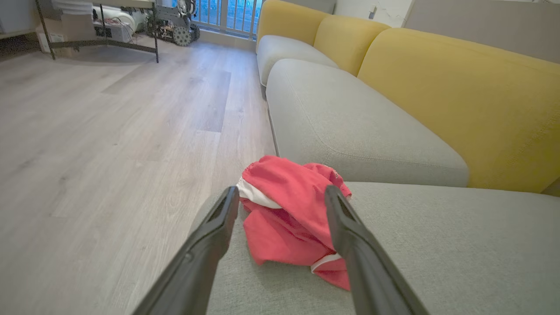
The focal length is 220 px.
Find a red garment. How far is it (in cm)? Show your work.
Position in the image: (286, 231)
Edge pixels: (294, 264), (297, 164)
Size in the image = √((297 - 294)² + (264 - 164)²) = 100 px
Physical size ≈ 11.1 cm
Distance from the camera = focal length · physical size / size in the image = 220 · 11.1 / 100 = 24.4 cm
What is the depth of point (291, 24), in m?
2.353
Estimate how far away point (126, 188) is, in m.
0.760
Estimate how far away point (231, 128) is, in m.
1.243
